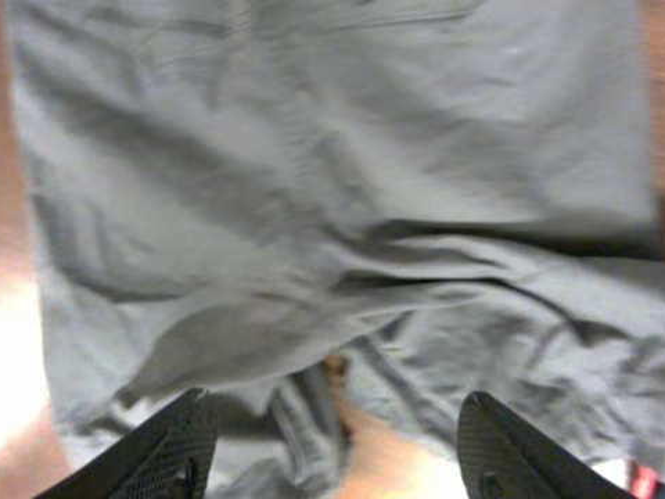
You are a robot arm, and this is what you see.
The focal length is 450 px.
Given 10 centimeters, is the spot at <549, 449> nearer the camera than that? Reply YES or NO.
YES
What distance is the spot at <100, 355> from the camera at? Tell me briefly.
Somewhere near 39.5 centimeters.
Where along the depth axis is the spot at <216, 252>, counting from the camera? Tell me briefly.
The camera is 36.1 centimeters from the spot at <216, 252>.
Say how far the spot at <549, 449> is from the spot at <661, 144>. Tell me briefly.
roughly 28.8 centimeters
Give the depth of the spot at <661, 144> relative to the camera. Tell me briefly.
27.7 centimeters from the camera.
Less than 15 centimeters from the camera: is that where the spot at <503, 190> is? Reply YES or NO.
NO
